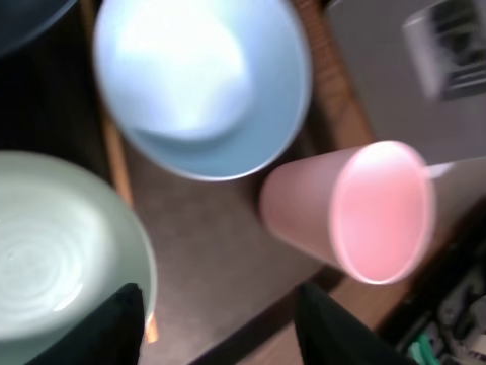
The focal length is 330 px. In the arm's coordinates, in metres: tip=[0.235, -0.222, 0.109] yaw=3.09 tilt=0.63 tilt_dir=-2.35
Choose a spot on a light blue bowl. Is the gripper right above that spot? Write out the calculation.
Light blue bowl: pixel (204, 60)
Spot straight below the gripper: (141, 246)
Offset right in the picture ≈ 0.043 m
Offset up in the picture ≈ 0.113 m
Picture right, in the arm's axes = (cos(yaw), sin(yaw)) = (cos(3.09), sin(3.09)) = (-0.999, 0.052)
Picture up, in the arm's axes = (-sin(yaw), cos(yaw)) = (-0.052, -0.999)
Move = offset right × picture right + offset up × picture up = 0.043 × (-0.999, 0.052) + 0.113 × (-0.052, -0.999) = (-0.049, -0.111) m
New position = tip + move = (0.235, -0.222) + (-0.049, -0.111) = (0.186, -0.333) m
Length of the move = √((-0.049)² + (-0.111)²) = 0.121 m
Lined up (within 0.02 m)? 0.121 ≥ 0.02, so no
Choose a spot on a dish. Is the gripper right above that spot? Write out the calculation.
Dish: pixel (18, 239)
Spot straight below the gripper: (141, 246)
Offset right in the picture ≈ -0.059 m
Offset up in the picture ≈ 0.003 m
Picture right, in the arm's axes = (cos(yaw), sin(yaw)) = (cos(3.09), sin(3.09)) = (-0.999, 0.052)
Picture up, in the arm's axes = (-sin(yaw), cos(yaw)) = (-0.052, -0.999)
Move = offset right × picture right + offset up × picture up = -0.059 × (-0.999, 0.052) + 0.003 × (-0.052, -0.999) = (0.059, -0.006) m
New position = tip + move = (0.235, -0.222) + (0.059, -0.006) = (0.294, -0.228) m
Length of the move = √(0.059² + (-0.006)²) = 0.059 m
Lined up (within 0.02 m)? 0.059 ≥ 0.02, so no
